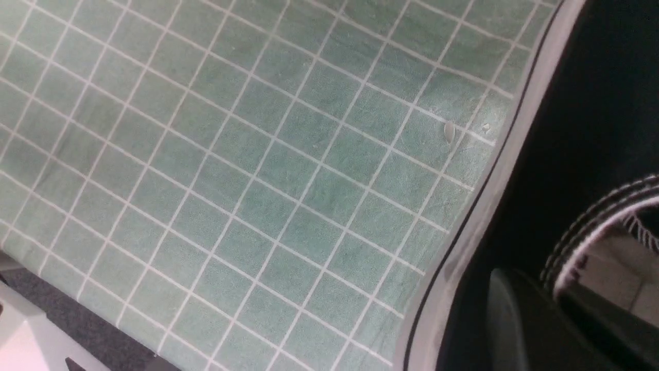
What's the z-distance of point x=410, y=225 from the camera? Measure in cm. Around 38.7 cm.
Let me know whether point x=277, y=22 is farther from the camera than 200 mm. Yep.
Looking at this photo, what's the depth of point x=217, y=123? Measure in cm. Around 42.3 cm.
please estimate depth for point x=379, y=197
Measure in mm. Around 393 mm.
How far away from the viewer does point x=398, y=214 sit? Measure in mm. Around 389 mm.
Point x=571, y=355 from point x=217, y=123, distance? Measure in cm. Around 38.4 cm.
